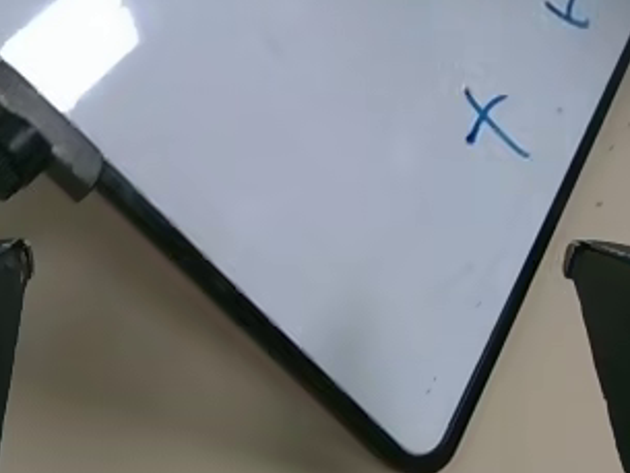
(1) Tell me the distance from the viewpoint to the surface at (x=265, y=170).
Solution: 15.5 cm.
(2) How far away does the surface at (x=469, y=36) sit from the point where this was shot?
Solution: 20.1 cm.
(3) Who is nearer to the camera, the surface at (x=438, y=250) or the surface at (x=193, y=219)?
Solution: The surface at (x=193, y=219).
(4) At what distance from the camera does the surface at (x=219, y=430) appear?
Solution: 16.9 cm.
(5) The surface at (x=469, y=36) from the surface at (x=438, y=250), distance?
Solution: 6.0 cm.
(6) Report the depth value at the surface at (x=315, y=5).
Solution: 17.4 cm.
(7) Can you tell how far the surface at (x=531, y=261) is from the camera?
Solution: 18.7 cm.
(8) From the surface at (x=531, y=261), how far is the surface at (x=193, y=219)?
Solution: 8.3 cm.
